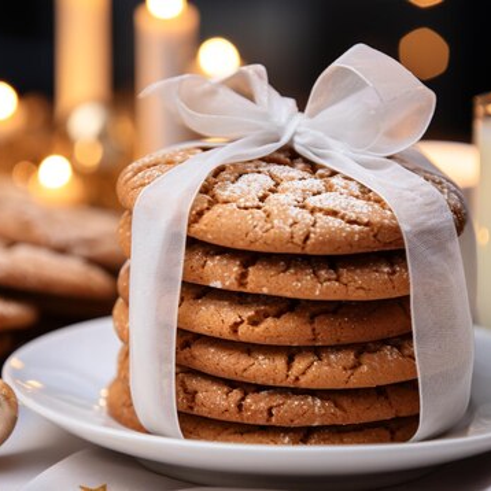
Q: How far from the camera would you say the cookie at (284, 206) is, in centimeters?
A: The depth is 40.5 cm.
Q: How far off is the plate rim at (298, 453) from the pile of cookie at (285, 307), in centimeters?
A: About 4.6 cm apart.
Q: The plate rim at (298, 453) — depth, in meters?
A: Maybe 0.380 m.
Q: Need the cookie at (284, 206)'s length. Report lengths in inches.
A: My estimate is 3.7 in.
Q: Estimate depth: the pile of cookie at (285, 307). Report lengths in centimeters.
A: Maybe 40.8 cm.
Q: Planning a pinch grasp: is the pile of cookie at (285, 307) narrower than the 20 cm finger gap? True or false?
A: True
